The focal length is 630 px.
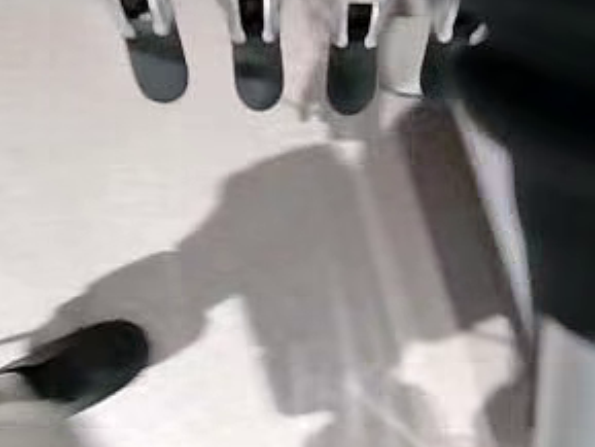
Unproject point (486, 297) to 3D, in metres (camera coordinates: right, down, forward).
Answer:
(0.209, 0.083, 0.689)

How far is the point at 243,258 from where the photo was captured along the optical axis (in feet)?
2.13

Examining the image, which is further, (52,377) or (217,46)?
(217,46)

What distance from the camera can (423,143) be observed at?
725 mm

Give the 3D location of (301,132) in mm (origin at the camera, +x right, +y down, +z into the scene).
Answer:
(5, -95, 705)

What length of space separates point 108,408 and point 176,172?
0.25m

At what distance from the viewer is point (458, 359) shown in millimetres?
665

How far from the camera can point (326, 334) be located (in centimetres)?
64.2

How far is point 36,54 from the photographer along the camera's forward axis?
0.67 metres

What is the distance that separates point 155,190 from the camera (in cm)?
65.5

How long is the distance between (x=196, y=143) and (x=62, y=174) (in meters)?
0.14

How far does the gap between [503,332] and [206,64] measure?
1.414ft

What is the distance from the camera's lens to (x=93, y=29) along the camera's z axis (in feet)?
2.27

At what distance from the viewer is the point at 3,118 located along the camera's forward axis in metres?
0.65

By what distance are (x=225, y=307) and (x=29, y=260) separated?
0.19 metres

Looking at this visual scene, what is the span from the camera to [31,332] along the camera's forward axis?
590 millimetres

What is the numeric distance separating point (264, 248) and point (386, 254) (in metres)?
0.13

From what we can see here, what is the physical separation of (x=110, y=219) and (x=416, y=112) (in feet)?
1.17

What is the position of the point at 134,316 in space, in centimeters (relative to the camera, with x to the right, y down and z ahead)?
(-15.8, 9.1, 60.9)
